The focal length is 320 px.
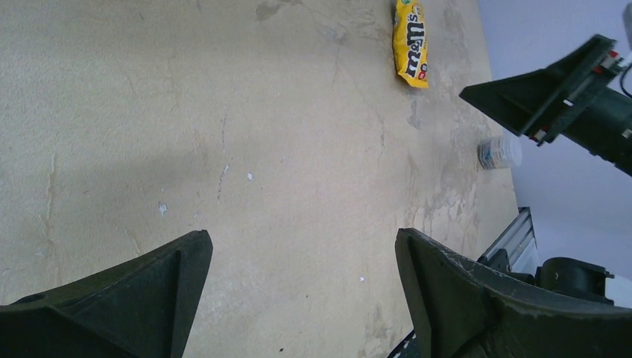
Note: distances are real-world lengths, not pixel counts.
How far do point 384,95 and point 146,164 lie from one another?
0.29 meters

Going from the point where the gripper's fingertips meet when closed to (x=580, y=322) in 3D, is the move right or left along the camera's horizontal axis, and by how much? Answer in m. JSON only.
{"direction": "right", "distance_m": 0.046}

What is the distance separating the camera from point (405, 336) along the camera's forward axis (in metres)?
0.38

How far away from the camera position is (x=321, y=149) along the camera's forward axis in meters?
0.32

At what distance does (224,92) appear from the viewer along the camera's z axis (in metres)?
0.25

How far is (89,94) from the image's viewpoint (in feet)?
0.62

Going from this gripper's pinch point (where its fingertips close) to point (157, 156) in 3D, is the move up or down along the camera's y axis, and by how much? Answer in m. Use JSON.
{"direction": "up", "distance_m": 0.042}

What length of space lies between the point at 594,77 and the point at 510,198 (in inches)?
17.01

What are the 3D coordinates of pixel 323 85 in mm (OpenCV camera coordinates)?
(2, -98, 326)

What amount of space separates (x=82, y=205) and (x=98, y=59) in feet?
0.29

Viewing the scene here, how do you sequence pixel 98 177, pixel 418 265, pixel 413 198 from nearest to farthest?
pixel 418 265 → pixel 98 177 → pixel 413 198

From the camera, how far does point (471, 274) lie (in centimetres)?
8.9

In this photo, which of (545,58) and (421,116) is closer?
(421,116)

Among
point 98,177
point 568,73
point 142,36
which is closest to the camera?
point 98,177

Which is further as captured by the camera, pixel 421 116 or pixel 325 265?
pixel 421 116

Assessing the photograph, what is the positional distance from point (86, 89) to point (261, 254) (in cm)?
16.3

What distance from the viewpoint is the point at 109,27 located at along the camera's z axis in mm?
201

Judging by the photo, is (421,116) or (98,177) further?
(421,116)

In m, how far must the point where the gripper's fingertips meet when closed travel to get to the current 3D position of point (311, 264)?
0.15

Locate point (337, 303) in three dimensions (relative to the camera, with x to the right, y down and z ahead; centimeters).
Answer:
(1.7, 11.7, 31.0)

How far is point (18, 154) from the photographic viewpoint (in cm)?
16.7

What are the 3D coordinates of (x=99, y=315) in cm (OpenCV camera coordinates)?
(-5.2, 3.2, 7.5)

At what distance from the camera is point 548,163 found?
2.185 feet

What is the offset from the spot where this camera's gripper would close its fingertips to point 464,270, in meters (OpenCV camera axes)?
(0.049, 0.001, -0.056)

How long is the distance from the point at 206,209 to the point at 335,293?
15.2cm

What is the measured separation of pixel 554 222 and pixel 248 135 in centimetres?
72.6

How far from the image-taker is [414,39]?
413 mm
